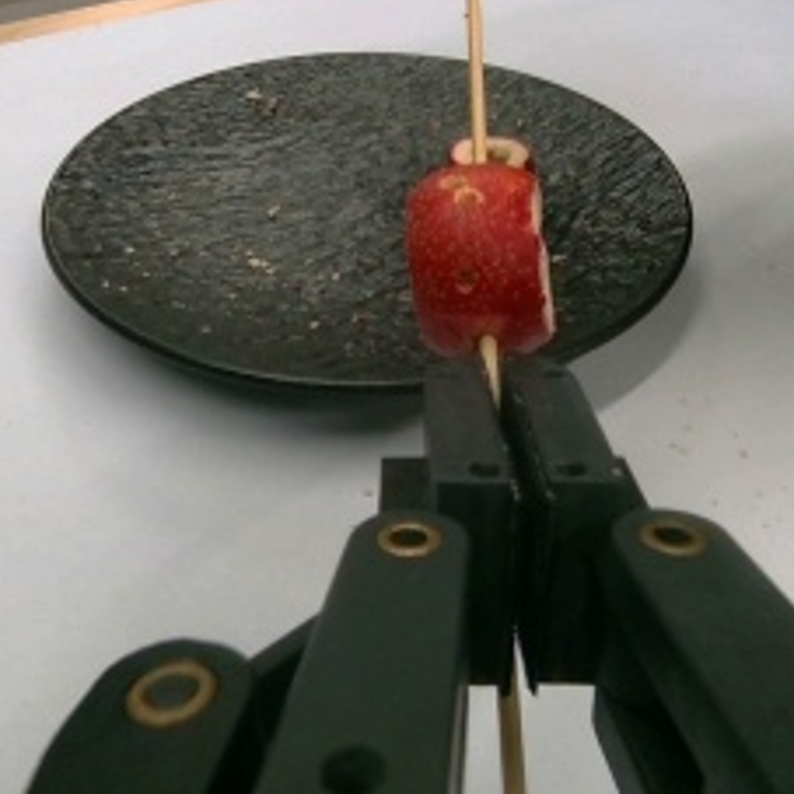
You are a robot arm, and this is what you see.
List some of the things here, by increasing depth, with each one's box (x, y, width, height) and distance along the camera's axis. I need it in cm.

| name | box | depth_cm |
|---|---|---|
| red apple piece | [406, 164, 150, 193] | 12.8 |
| black plate | [42, 52, 651, 340] | 25.2 |

